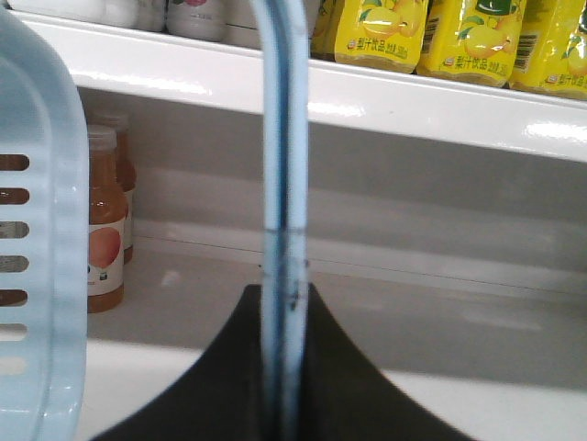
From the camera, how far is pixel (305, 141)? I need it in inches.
3.6 in
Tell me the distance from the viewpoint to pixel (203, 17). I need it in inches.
19.0 in
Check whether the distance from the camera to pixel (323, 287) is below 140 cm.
yep
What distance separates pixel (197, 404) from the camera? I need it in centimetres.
6.3 cm
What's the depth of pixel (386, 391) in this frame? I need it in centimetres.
6.9 cm
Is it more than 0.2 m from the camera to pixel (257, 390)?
nope
